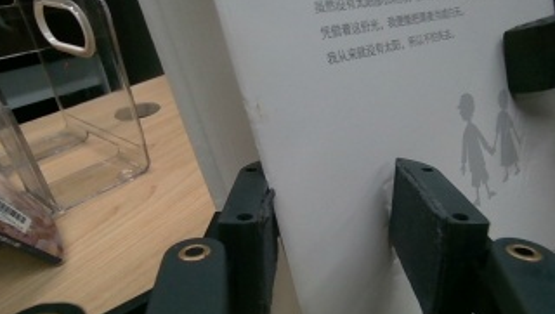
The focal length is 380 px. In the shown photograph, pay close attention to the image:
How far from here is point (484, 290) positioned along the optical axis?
0.206ft

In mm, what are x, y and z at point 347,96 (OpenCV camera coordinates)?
(17, -14, 89)

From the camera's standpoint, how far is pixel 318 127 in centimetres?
8.4

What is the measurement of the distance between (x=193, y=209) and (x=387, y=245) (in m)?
0.209

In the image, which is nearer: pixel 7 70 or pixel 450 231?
pixel 450 231

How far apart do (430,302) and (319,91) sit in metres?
0.050

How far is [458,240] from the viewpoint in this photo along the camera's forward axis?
6.6 centimetres

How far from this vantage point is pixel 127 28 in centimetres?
215.9

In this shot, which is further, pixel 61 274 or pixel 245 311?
pixel 61 274

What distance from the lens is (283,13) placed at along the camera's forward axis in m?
0.081

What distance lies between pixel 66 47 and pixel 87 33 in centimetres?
3.7

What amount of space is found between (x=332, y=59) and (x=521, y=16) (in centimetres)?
10.3

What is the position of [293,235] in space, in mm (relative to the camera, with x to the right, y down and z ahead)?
(4, 17, 80)

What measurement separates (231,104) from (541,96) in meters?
0.135

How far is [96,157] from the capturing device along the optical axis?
1.178ft

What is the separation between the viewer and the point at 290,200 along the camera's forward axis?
0.263 feet

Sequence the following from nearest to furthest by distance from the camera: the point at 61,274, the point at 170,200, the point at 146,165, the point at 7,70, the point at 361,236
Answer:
the point at 361,236 < the point at 61,274 < the point at 170,200 < the point at 146,165 < the point at 7,70

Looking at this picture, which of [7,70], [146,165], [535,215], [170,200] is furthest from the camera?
[7,70]

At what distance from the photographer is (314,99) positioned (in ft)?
0.277

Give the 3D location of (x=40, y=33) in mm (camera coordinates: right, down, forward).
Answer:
(-203, -106, 338)

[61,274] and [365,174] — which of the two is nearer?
[365,174]

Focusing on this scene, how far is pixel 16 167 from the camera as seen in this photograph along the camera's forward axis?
10.98 inches

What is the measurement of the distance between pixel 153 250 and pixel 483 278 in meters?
0.220
